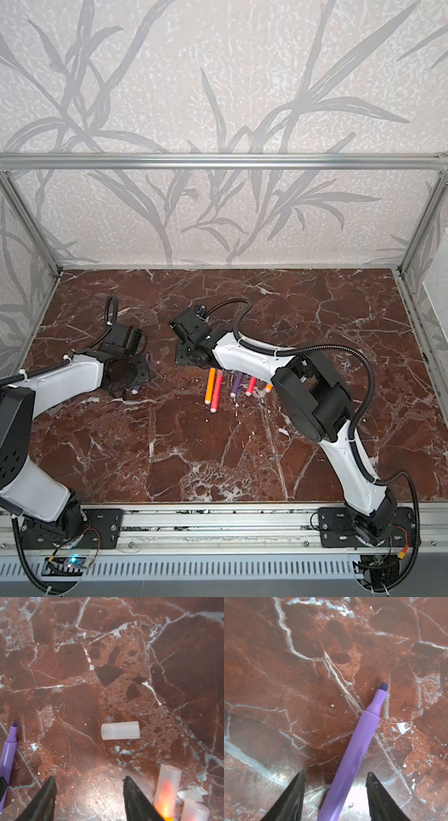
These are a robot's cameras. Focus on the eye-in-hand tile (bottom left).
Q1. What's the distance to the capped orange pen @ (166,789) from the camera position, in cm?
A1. 12.0 cm or so.

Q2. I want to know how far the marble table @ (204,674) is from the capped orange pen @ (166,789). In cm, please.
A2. They're about 10.0 cm apart.

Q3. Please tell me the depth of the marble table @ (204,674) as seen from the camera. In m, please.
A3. I'd say 0.130 m.

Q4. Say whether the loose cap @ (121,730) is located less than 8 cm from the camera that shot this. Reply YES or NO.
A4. NO

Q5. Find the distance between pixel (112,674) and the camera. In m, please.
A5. It's 0.142 m away.

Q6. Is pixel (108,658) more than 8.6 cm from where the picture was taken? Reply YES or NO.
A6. YES

